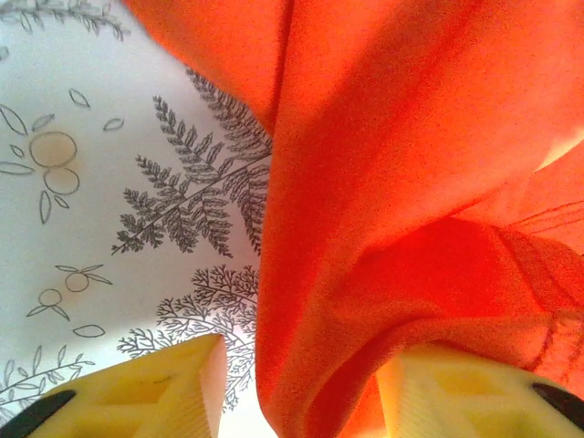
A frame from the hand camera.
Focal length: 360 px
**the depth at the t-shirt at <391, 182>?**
4.5 inches

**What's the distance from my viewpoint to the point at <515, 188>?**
7.0 inches

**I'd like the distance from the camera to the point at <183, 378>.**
2.7 inches

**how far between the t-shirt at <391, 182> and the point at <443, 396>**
2.7 inches

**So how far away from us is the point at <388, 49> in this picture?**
4.6 inches

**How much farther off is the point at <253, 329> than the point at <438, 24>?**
1.0 inches

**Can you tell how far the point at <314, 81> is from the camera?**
4.6 inches

